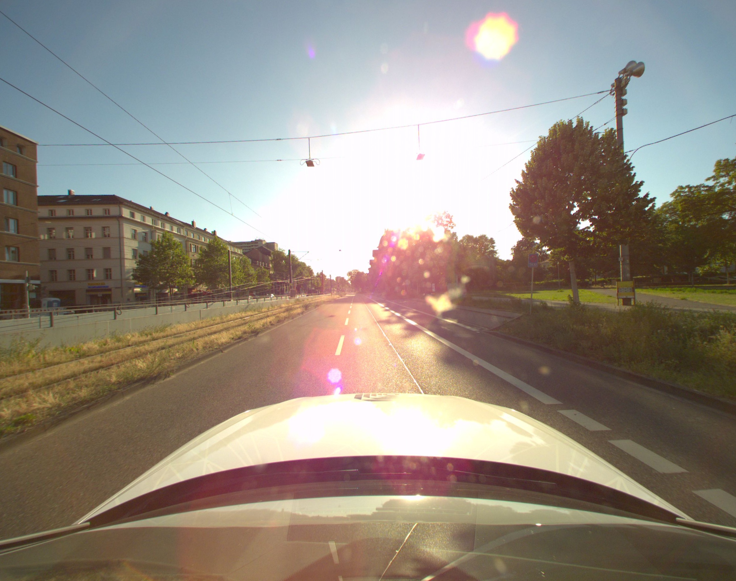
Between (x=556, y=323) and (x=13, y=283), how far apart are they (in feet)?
165

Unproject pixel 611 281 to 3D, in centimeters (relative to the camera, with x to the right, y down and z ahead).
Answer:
(5425, -173, 6278)

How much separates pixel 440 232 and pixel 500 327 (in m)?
48.9

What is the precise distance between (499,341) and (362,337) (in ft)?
13.4

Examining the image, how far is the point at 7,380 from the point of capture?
4.95m

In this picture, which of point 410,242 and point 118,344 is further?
point 410,242

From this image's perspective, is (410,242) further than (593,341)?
Yes

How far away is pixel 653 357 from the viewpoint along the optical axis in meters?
5.37

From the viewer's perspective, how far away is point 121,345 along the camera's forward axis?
8255mm

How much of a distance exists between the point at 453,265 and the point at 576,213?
51.4ft

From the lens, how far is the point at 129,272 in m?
45.9

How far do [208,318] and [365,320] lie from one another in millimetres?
8178

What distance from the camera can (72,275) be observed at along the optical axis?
4475 cm

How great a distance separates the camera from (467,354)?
21.2 ft

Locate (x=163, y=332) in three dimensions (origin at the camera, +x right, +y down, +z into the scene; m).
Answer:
(-8.02, 1.66, 10.55)

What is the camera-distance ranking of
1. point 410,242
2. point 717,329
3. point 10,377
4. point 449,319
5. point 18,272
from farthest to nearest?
point 410,242, point 18,272, point 449,319, point 717,329, point 10,377

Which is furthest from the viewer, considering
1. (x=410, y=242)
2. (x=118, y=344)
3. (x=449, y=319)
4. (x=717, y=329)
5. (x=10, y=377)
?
(x=410, y=242)

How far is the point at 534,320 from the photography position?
32.9 feet

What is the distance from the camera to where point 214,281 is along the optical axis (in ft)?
199

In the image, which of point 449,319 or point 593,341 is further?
point 449,319

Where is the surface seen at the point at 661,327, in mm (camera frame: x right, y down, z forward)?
(6976, 917, 6661)

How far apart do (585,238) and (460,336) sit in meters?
6.88

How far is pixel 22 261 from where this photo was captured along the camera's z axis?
1232 inches
